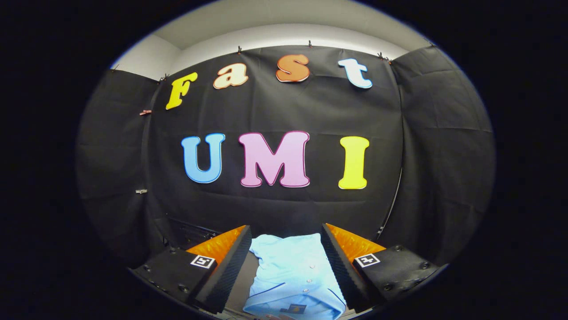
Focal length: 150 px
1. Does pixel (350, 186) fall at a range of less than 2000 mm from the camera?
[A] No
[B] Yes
[B] Yes
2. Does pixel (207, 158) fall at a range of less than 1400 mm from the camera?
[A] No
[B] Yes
[B] Yes
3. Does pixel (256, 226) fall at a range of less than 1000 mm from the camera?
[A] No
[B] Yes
[B] Yes
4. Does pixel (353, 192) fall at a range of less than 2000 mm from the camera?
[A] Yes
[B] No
[A] Yes
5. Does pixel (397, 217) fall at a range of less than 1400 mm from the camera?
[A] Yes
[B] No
[A] Yes
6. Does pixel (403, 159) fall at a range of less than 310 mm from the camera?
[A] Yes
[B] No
[B] No
